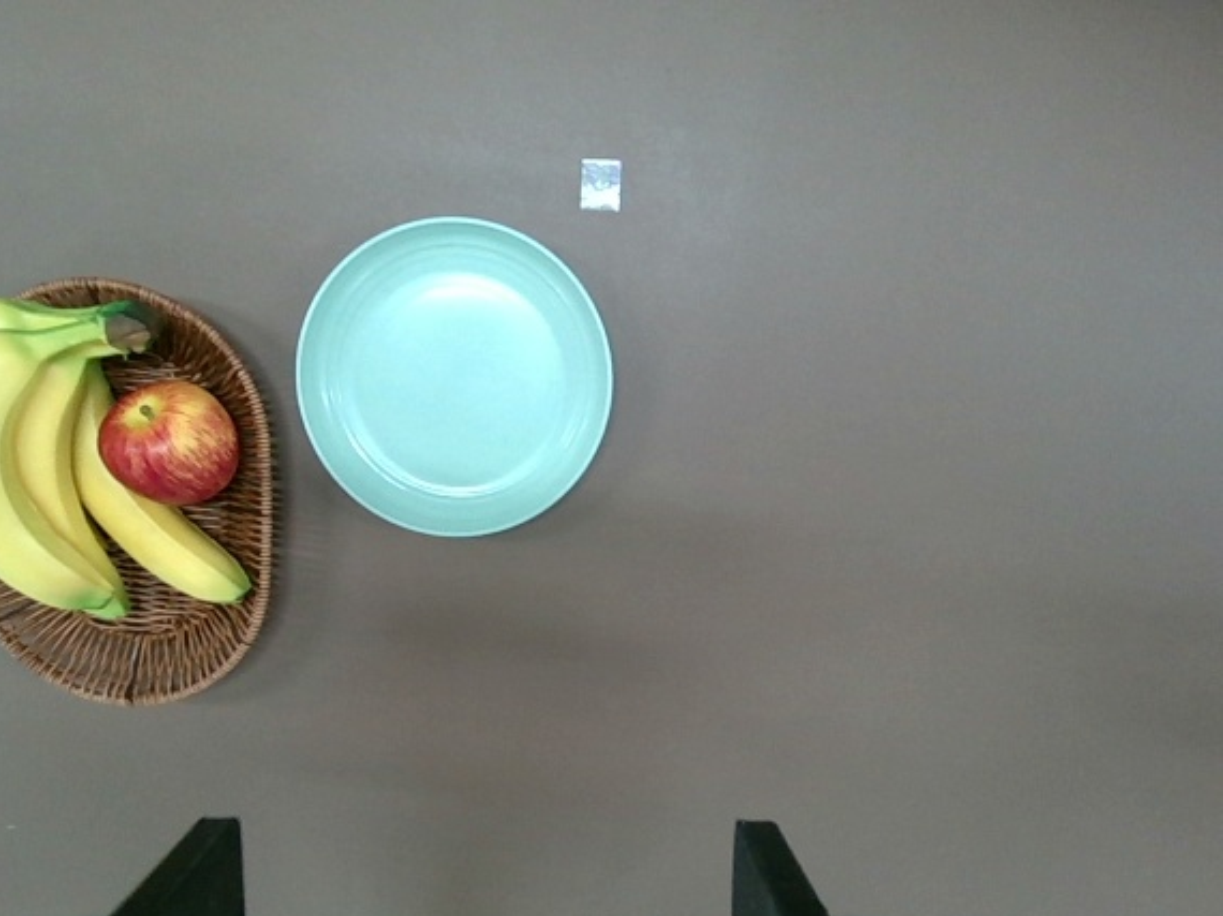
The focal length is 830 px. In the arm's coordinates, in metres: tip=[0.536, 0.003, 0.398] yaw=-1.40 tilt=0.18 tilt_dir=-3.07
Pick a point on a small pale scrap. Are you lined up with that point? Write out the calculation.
Small pale scrap: at (599, 185)
Spot straight below the gripper: (536, 461)
Offset right in the picture ≈ 0.043 m
Offset up in the picture ≈ 0.170 m
Picture right, in the arm's axes = (cos(yaw), sin(yaw)) = (cos(-1.40), sin(-1.40)) = (0.170, -0.985)
Picture up, in the arm's axes = (-sin(yaw), cos(yaw)) = (0.985, 0.170)
Move = offset right × picture right + offset up × picture up = 0.043 × (0.170, -0.985) + 0.170 × (0.985, 0.170) = (0.175, -0.013) m
New position = tip + move = (0.536, 0.003) + (0.175, -0.013) = (0.711, -0.010) m
Length of the move = √(0.175² + (-0.013)²) = 0.175 m
Lined up (within 0.02 m)? 0.175 ≥ 0.02, so no
